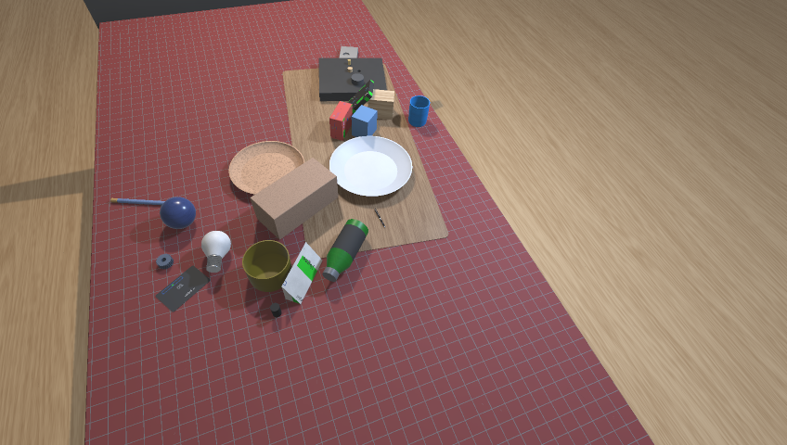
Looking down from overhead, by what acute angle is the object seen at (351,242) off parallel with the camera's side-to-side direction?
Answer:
About 68 degrees
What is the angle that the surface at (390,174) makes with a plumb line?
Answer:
About 90 degrees
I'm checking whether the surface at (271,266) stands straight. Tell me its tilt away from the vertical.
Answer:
About 90 degrees
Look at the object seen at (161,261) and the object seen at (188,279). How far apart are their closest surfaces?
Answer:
About 1 inch
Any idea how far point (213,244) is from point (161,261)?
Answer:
About 4 inches
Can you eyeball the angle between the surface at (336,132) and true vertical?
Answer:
About 0 degrees
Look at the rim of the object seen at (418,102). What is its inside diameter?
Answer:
About 2 inches
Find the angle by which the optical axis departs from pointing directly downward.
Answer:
About 36 degrees
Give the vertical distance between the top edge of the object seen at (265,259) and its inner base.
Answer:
About 2 inches
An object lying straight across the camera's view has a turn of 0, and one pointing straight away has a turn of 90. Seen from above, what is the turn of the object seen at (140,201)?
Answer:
About 1 degree
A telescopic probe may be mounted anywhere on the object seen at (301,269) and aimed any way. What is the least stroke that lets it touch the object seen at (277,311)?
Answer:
About 1 inch
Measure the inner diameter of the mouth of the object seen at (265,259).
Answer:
About 3 inches
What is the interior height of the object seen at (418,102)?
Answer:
About 2 inches
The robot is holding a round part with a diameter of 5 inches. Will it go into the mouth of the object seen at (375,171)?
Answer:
Yes
